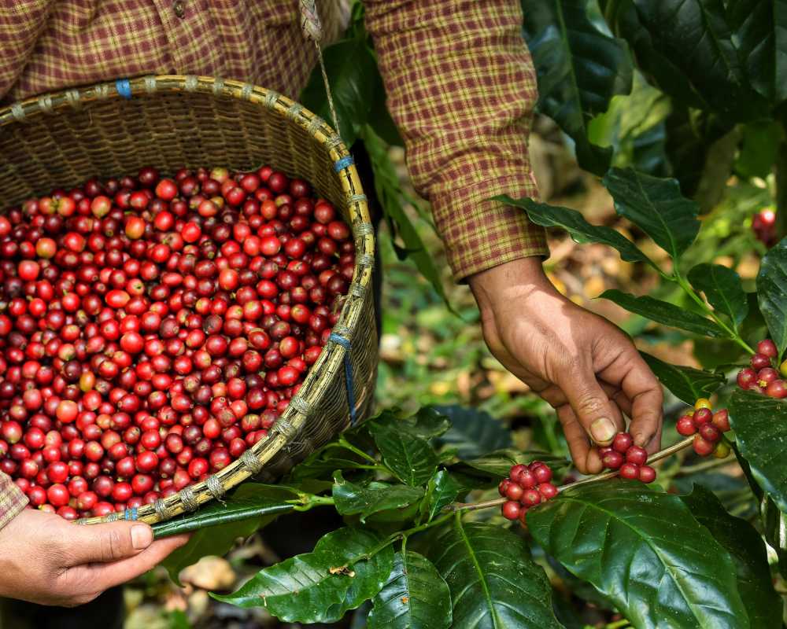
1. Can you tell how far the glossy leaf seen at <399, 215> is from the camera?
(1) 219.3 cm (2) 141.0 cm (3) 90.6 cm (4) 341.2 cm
3
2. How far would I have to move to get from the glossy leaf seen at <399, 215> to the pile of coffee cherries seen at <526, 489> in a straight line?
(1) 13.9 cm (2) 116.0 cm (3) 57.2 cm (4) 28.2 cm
4
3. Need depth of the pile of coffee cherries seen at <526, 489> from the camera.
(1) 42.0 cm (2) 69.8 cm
2
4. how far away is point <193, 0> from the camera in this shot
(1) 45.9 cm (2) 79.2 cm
2
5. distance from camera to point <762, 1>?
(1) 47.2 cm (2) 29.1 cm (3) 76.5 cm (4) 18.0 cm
3
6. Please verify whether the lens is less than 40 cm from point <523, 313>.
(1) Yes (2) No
2
